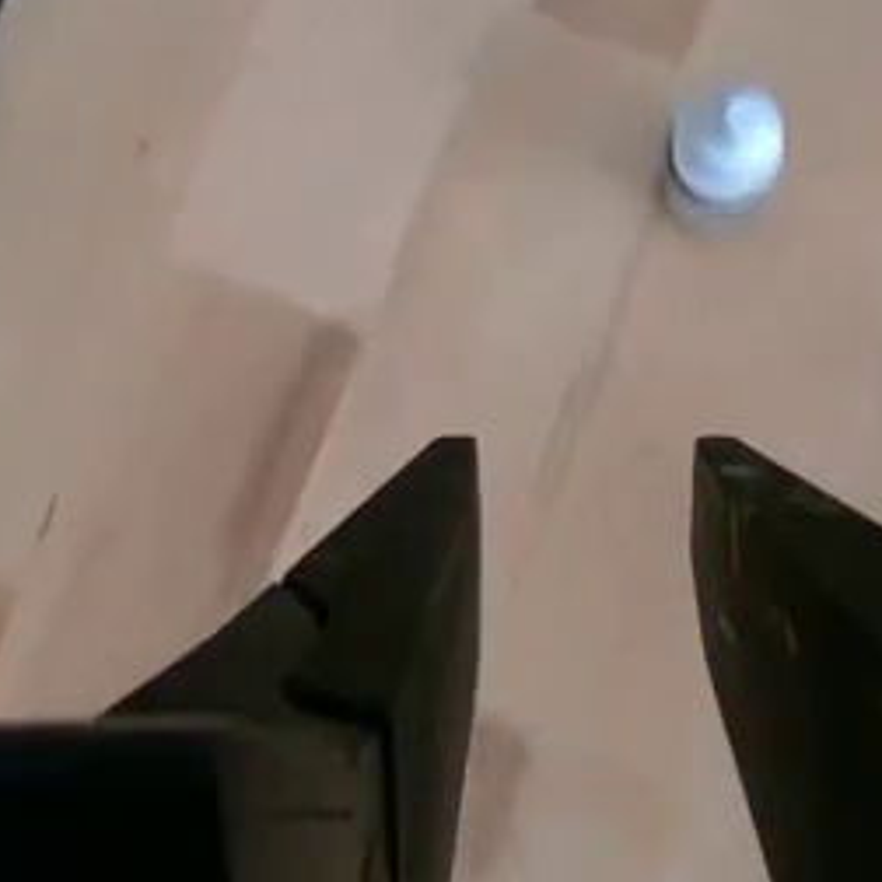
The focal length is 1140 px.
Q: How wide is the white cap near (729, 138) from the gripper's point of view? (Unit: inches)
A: 0.7 inches.
